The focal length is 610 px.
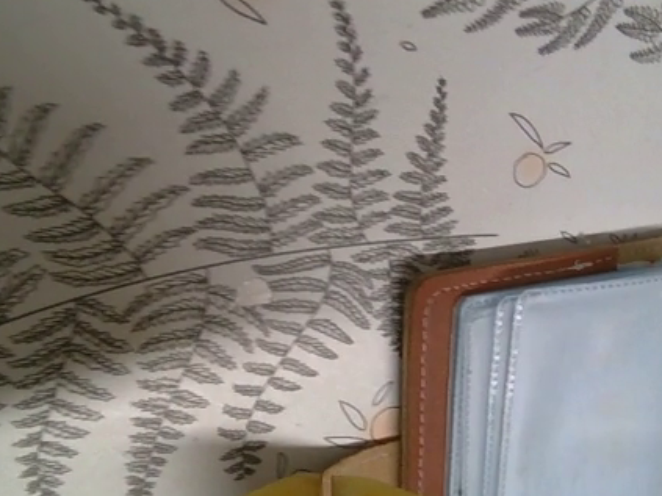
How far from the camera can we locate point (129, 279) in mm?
112

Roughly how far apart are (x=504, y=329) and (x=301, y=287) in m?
0.047

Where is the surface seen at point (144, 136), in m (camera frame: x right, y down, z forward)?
(-0.033, -0.020, 0.108)

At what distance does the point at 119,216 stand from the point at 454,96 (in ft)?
0.233

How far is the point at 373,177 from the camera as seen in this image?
0.412ft

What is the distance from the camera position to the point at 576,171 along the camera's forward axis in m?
0.144

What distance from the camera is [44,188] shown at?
0.103 metres

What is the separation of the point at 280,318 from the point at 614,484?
0.102 meters

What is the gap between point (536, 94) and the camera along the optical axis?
0.443ft

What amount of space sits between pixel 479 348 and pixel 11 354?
0.095 metres

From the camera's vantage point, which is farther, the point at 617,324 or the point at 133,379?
the point at 617,324

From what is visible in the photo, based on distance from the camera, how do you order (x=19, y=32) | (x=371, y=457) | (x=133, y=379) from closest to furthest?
(x=19, y=32) < (x=133, y=379) < (x=371, y=457)

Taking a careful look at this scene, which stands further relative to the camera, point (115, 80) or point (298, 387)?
point (298, 387)

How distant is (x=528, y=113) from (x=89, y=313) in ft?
0.328

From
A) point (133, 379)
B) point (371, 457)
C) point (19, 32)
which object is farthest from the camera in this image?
point (371, 457)

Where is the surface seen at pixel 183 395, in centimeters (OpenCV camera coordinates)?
(-3.0, 3.0, 12.2)

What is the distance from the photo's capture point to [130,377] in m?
0.117

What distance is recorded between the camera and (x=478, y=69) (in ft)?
0.422

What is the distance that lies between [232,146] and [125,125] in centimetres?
1.9

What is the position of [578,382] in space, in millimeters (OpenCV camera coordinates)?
(59, 32, 145)

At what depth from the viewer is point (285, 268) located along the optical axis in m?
0.123

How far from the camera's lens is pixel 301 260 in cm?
12.4

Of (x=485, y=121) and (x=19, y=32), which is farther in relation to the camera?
(x=485, y=121)
